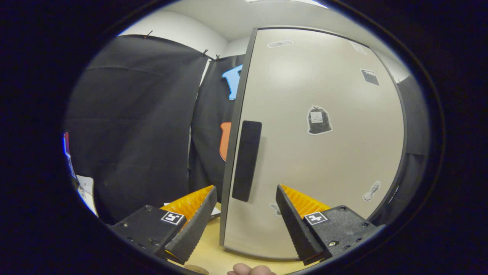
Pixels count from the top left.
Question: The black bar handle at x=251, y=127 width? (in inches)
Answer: 1.3 in

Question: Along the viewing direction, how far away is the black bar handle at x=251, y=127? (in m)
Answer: 0.195 m

